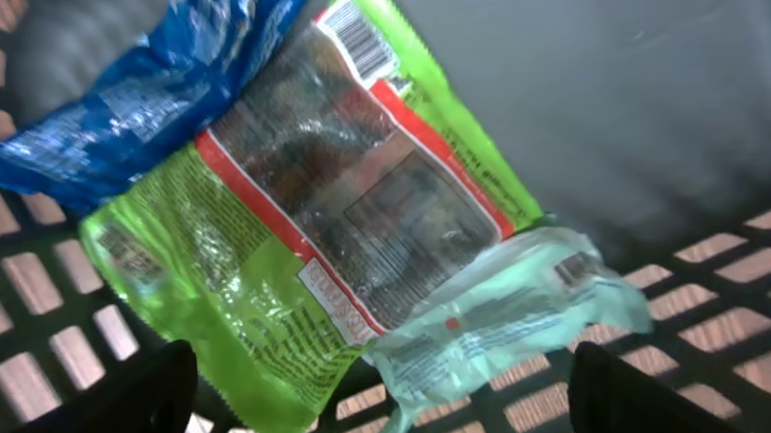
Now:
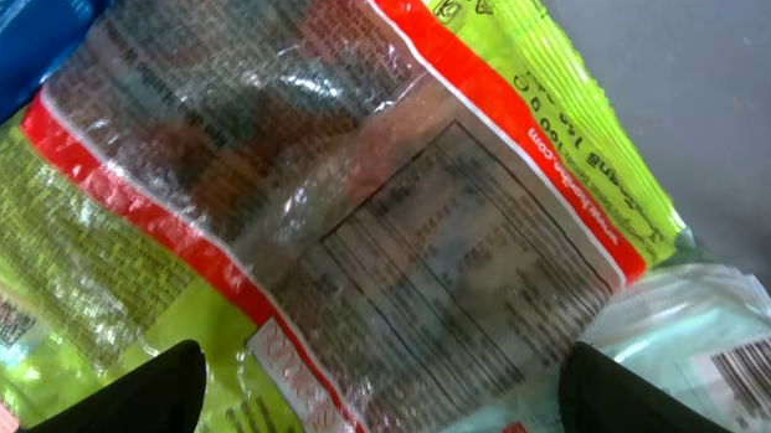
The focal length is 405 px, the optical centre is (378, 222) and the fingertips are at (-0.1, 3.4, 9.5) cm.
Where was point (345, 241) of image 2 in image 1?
[356, 212]
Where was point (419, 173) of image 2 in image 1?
[395, 177]
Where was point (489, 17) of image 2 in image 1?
[429, 104]
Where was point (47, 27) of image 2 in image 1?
[210, 102]
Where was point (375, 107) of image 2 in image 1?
[372, 144]
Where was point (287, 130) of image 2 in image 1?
[327, 155]
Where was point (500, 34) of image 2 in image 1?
[435, 111]
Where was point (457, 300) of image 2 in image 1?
[416, 240]
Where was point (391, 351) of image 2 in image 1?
[382, 268]
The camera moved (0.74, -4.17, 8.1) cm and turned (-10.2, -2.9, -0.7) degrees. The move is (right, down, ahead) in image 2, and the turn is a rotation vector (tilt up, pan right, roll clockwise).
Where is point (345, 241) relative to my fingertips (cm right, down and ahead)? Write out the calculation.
In image 1: (356, 212)
Lens distortion: small
Without the rotation = (356, 212) rotated by (10.2, 2.9, 0.7) degrees = (377, 139)
Shift in y = 139 - 241 = -102 px
Pixels from centre = 139 - 222 = -83 px
Depth = (focal length * move down - pixels from centre * move ahead) / shift = (405 * (-4.17) - (-83) * 8.1) / (-102) = (-1688.85 - (-672.3)) / (-102) = -1016.55 / (-102) = 10.0 cm
Right of the camera = (x - centre x) * depth / focal length = (345 - 378) * 10.0 / 405 = -0.8 cm
Down from the camera = (y - centre y) * depth / focal length = (241 - 222) * 10.0 / 405 = 0.5 cm
Offset = (right, down, depth) - fingertips = (-0.8, 0.5, 10.0) - (-0.1, 3.4, 9.5) = (-0.7, -2.9, 0.5) cm
Would closing now pinch that exact spot? no
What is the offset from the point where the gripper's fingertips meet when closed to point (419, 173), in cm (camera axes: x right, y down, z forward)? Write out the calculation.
In image 1: (395, 177)
Lens distortion: small
Without the rotation = (395, 177) rotated by (10.2, 2.9, 0.7) degrees = (418, 102)
Shift in y = 102 - 173 = -71 px
Pixels from centre = 102 - 222 = -120 px
Depth = (focal length * move down - pixels from centre * move ahead) / shift = (405 * (-4.17) - (-120) * 8.1) / (-71) = (-1688.85 - (-972)) / (-71) = -716.85 / (-71) = 10.1 cm
Right of the camera = (x - centre x) * depth / focal length = (419 - 378) * 10.1 / 405 = 1.0 cm
Down from the camera = (y - centre y) * depth / focal length = (173 - 222) * 10.1 / 405 = -1.2 cm
Offset = (right, down, depth) - fingertips = (1.0, -1.2, 10.1) - (-0.1, 3.4, 9.5) = (1.1, -4.6, 0.6) cm
Would closing now pinch that exact spot? no
